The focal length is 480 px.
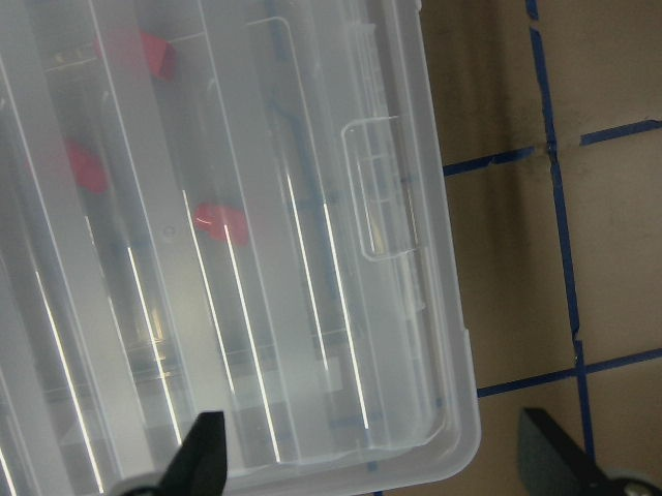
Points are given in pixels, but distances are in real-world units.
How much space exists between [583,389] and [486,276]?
6.65 inches

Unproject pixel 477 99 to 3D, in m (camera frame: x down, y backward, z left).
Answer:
(-0.139, -0.456, -0.134)

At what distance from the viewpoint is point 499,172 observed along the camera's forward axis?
0.47 metres

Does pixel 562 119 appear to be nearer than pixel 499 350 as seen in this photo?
Yes

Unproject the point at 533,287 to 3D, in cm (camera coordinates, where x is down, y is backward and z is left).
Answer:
(4.4, -49.1, -20.1)

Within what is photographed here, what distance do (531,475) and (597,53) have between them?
44.5 cm

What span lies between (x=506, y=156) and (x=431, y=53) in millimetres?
122

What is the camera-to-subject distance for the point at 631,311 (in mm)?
499

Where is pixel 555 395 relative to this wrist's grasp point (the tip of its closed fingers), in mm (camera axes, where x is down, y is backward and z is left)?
(102, -354, -224)

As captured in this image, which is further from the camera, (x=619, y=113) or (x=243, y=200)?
(x=619, y=113)

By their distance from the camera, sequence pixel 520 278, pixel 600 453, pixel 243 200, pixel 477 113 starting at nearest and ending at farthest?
pixel 243 200 < pixel 477 113 < pixel 520 278 < pixel 600 453

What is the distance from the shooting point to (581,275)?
490 millimetres

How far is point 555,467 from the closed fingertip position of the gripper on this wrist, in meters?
0.06

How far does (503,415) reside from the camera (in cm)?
51.6

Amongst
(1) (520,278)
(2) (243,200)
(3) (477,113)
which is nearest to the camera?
(2) (243,200)

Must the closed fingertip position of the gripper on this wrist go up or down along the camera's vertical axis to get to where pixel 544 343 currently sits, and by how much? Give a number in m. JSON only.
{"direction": "down", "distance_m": 0.044}

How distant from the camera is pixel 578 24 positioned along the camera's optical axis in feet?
1.46

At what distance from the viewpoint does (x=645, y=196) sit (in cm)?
47.7

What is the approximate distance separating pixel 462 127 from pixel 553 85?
0.10 m

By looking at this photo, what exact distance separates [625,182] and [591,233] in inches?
2.33

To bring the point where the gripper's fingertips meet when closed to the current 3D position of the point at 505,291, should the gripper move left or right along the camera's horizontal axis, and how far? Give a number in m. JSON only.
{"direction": "right", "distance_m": 0.162}

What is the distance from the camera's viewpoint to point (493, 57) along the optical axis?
1.476 ft

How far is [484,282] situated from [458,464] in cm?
21.0

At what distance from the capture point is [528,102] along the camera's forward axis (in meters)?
0.46

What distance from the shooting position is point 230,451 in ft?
1.12

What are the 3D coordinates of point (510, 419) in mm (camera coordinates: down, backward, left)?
(189, -517, -188)
